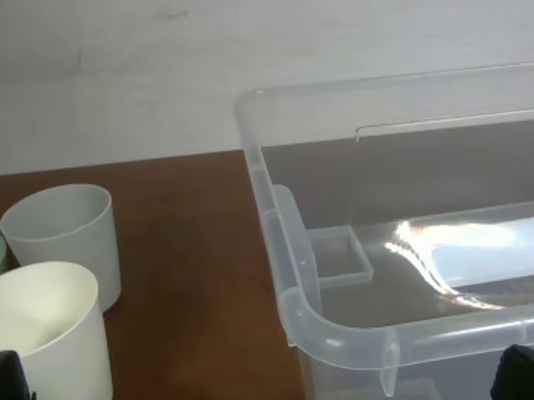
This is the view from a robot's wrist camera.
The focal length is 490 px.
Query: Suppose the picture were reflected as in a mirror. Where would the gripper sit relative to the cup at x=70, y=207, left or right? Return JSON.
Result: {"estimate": "left"}
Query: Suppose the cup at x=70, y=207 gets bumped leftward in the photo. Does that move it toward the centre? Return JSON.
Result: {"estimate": "no"}
